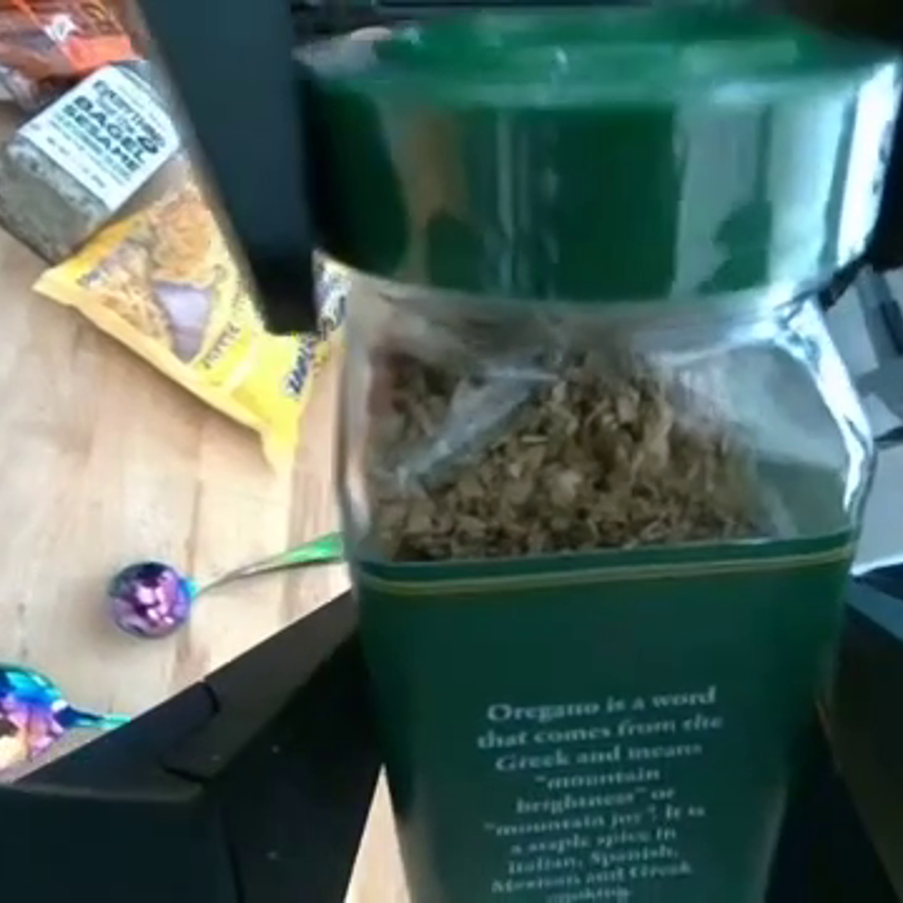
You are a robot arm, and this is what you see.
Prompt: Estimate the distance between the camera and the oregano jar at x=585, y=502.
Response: around 68 mm

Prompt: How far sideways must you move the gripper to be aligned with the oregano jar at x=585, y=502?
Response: 4 mm left

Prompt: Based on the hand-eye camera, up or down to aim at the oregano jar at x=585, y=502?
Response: up

